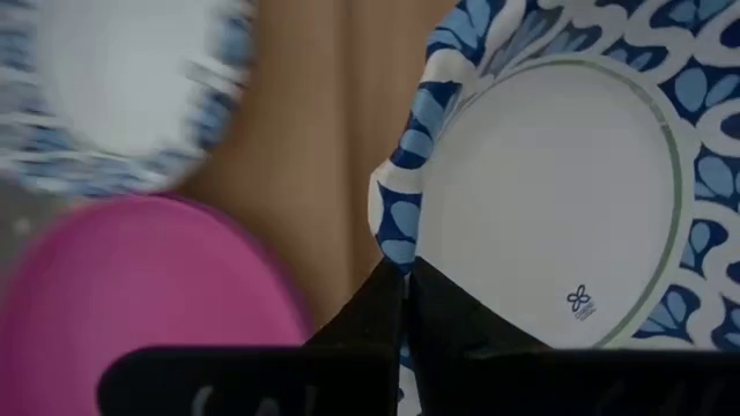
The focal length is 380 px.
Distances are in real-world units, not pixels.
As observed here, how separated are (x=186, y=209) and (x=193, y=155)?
0.03 metres

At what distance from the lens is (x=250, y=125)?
212mm

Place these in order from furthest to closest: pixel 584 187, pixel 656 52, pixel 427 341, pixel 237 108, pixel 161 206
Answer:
pixel 237 108 → pixel 161 206 → pixel 584 187 → pixel 656 52 → pixel 427 341

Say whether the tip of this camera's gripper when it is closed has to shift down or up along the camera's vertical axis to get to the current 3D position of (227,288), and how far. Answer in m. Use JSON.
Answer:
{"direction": "down", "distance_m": 0.022}

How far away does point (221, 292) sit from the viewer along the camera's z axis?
201 mm

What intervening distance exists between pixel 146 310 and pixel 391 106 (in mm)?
191

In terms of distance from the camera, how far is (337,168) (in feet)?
0.67

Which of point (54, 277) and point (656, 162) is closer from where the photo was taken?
point (656, 162)

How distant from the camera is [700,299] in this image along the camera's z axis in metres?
0.14

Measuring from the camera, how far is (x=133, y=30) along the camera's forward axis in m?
0.23

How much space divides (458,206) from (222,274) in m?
0.13

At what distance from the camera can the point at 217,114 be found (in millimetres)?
172

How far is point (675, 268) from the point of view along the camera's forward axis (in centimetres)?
15.1

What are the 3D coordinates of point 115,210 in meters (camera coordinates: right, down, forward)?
(-0.139, -0.001, 0.200)

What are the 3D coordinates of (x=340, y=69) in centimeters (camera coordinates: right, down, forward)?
(-1.7, -7.7, 20.1)

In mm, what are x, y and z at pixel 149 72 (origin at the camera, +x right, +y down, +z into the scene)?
(-135, -85, 224)

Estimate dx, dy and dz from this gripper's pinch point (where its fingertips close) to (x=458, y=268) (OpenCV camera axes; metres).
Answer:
(0.022, 0.002, 0.033)

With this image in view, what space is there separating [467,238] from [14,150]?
245 millimetres

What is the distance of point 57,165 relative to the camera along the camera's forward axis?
20.5 centimetres

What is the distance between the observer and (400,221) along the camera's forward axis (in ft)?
0.30

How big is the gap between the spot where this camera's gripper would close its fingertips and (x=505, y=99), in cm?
7.9

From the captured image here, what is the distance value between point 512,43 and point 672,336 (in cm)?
13.3

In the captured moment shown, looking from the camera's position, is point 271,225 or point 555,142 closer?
point 555,142

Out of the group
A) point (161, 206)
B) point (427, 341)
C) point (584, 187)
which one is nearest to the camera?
point (427, 341)

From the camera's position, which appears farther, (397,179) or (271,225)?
(271,225)

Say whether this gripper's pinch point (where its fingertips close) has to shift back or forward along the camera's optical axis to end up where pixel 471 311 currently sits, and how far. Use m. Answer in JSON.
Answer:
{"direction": "back", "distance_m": 0.038}
